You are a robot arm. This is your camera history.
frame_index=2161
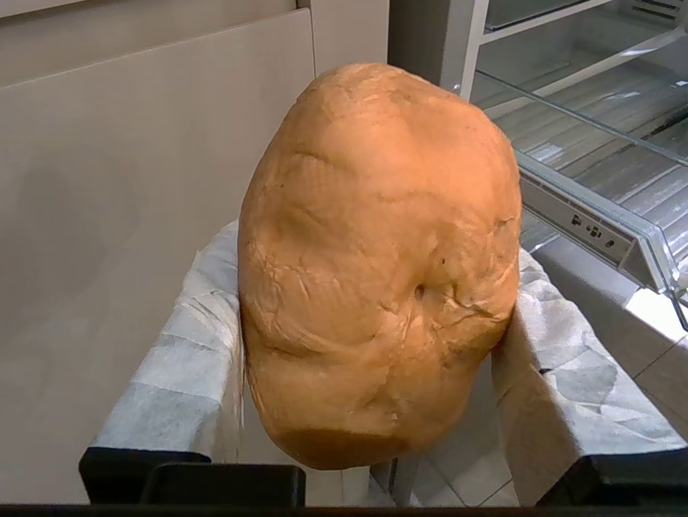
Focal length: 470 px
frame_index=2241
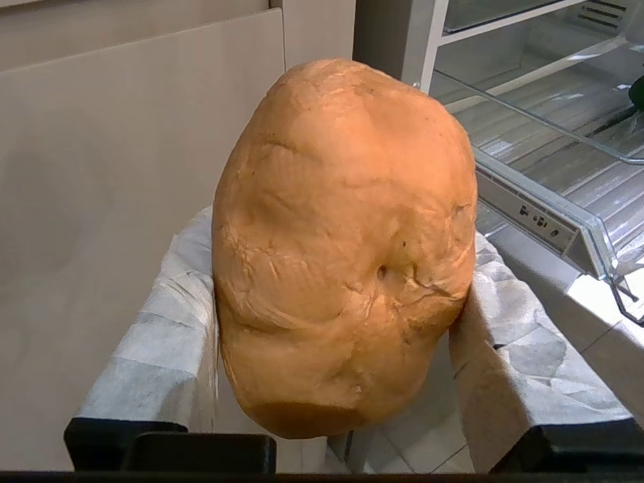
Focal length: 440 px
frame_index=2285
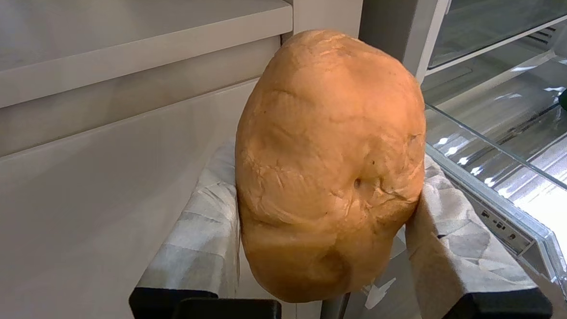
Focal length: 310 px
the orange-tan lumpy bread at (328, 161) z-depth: 9.7 centimeters.
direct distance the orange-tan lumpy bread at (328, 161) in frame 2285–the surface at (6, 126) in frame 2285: 20.1 centimeters.
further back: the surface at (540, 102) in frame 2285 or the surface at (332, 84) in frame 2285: The surface at (540, 102) in frame 2285.
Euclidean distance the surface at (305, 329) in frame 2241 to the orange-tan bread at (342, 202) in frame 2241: 3.2 centimeters.
